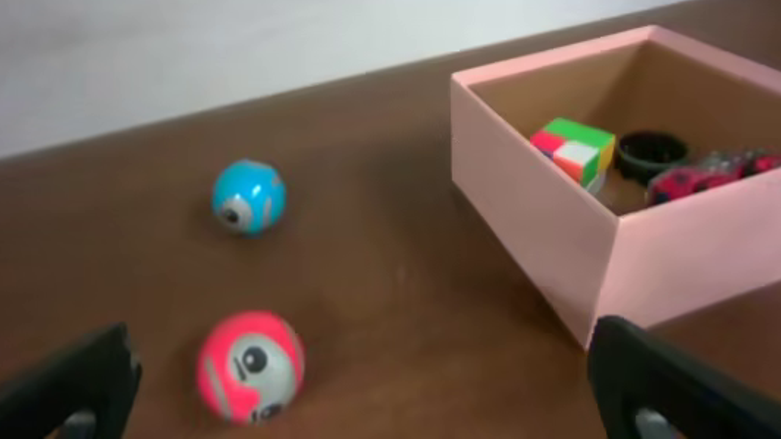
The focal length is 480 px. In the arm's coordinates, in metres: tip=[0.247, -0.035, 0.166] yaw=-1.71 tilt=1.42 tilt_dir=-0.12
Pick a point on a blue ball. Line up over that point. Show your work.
Blue ball: at (250, 194)
Where the gripper would land: below the picture
Gap right in the picture ≈ -0.108 m
Gap up in the picture ≈ 0.238 m
Picture right, in the arm's axes = (cos(yaw), sin(yaw)) = (cos(-1.71), sin(-1.71)) = (-0.139, -0.990)
Picture up, in the arm's axes = (-sin(yaw), cos(yaw)) = (0.990, -0.139)
Move = gap right * picture right + gap up * picture up = -0.108 * (-0.139, -0.990) + 0.238 * (0.990, -0.139) = (0.251, 0.074) m
Goal = tip + move = (0.247, -0.035) + (0.251, 0.074) = (0.498, 0.039) m
Length of the move = sqrt(0.251^2 + 0.074^2) = 0.262 m
Lined up to begin with (within 0.02 m)? 0.262 >= 0.02, so no
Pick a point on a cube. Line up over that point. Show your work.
Cube: at (576, 144)
Where the gripper would land: below the picture
Gap right in the picture ≈ 0.145 m
Gap up in the picture ≈ 0.255 m
Picture right, in the arm's axes = (cos(yaw), sin(yaw)) = (cos(-1.71), sin(-1.71)) = (-0.139, -0.990)
Picture up, in the arm's axes = (-sin(yaw), cos(yaw)) = (0.990, -0.139)
Move = gap right * picture right + gap up * picture up = 0.145 * (-0.139, -0.990) + 0.255 * (0.990, -0.139) = (0.232, -0.179) m
Goal = tip + move = (0.247, -0.035) + (0.232, -0.179) = (0.479, -0.214) m
Length of the move = sqrt(0.232^2 + (-0.179)^2) = 0.293 m
Lined up to begin with (within 0.02 m)? 0.293 >= 0.02, so no
